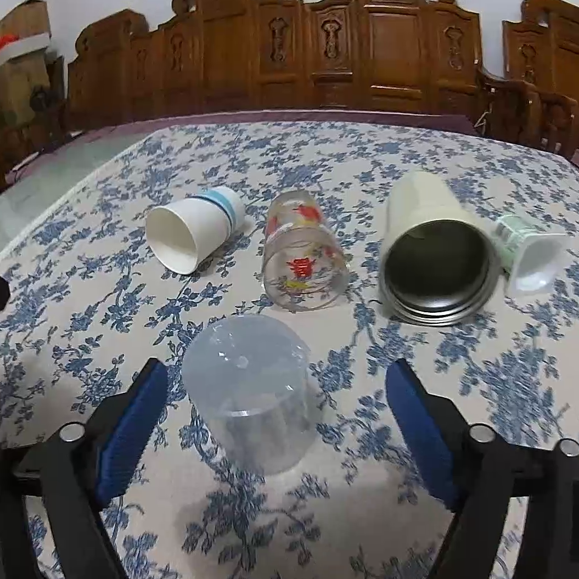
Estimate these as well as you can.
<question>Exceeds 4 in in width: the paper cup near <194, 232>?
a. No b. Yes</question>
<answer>a.</answer>
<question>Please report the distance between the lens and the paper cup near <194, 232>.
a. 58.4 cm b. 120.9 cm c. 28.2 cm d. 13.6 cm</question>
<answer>c.</answer>
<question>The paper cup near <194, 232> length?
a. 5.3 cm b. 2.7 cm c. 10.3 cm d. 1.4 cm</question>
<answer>c.</answer>
